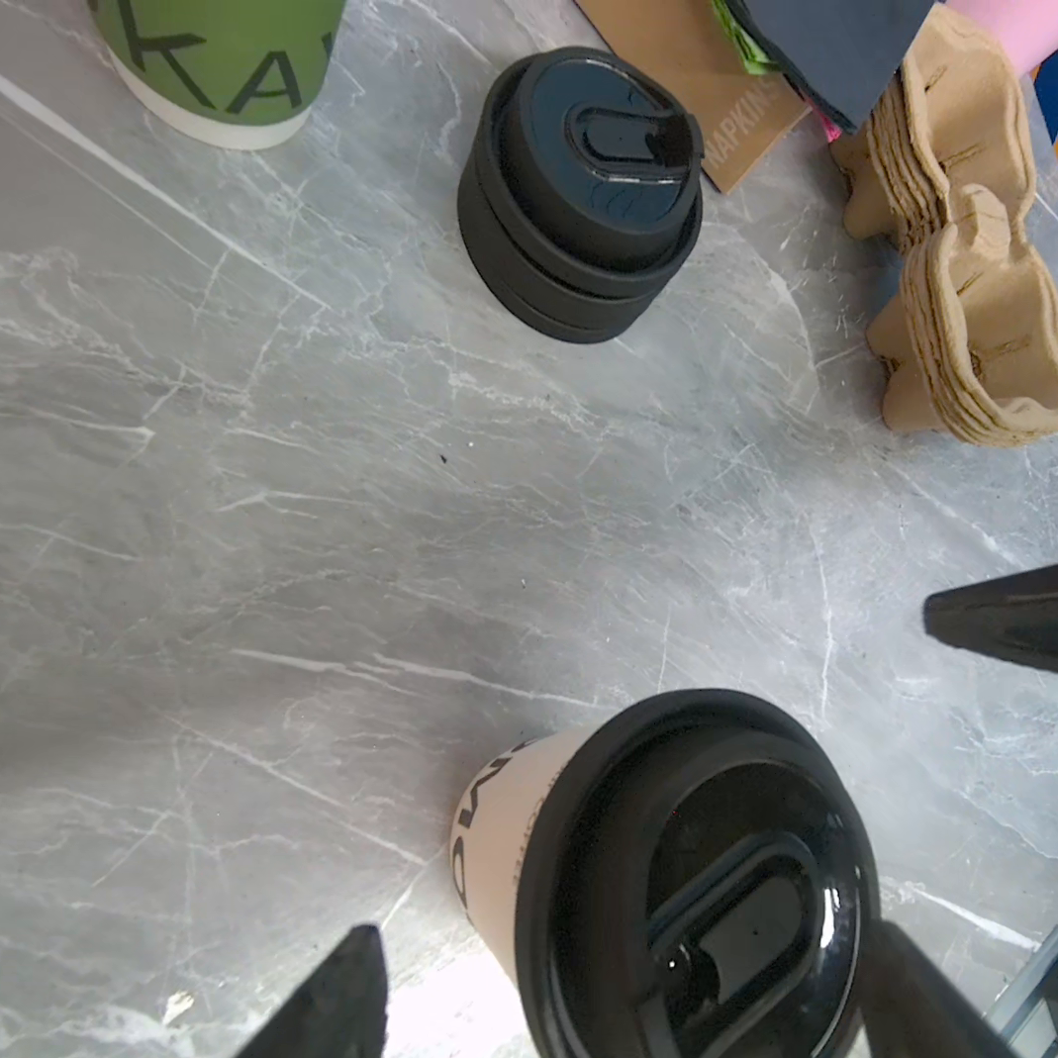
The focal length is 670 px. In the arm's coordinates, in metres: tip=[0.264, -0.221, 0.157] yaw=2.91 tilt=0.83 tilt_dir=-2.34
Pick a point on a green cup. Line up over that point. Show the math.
Green cup: at (225, 63)
Where the gripper would land: (521, 911)
Gap right in the image ≈ -0.072 m
Gap up in the image ≈ 0.206 m
Image right, in the arm's axes = (cos(yaw), sin(yaw)) = (cos(2.91), sin(2.91)) = (-0.973, 0.230)
Image up, in the arm's axes = (-sin(yaw), cos(yaw)) = (-0.230, -0.973)
Move = gap right · image right + gap up · image up = -0.072 · (-0.973, 0.230) + 0.206 · (-0.230, -0.973) = (0.023, -0.217) m
Target = tip + move = (0.264, -0.221) + (0.023, -0.217) = (0.287, -0.438) m
Distance to move = √(0.023² + (-0.217)²) = 0.218 m
Lined up before the move (within 0.02 m)? 0.218 ≥ 0.02, so no
